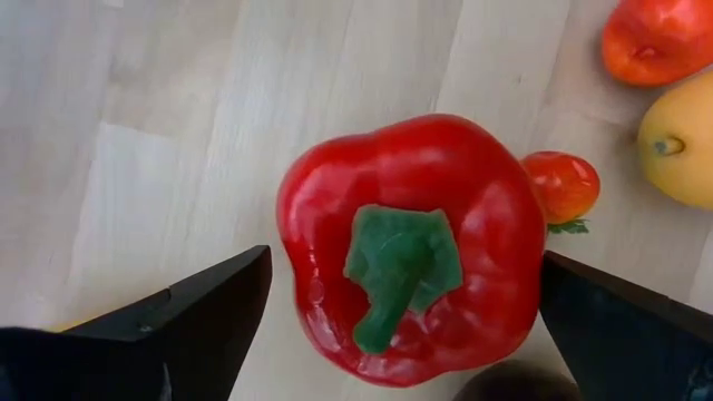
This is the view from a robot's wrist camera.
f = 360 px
(1) Quick check: how far is the small tomato at (x=559, y=184) from the red pepper at (x=412, y=245)?
Solution: approximately 9 centimeters
(2) farther from camera: the red pepper at (x=412, y=245) than the small tomato at (x=559, y=184)?
Solution: no
(3) closest to cam between pixel (x=529, y=90) and pixel (x=301, y=179)?
Solution: pixel (x=301, y=179)
(4) depth of pixel (x=398, y=264)
Solution: approximately 8 centimeters
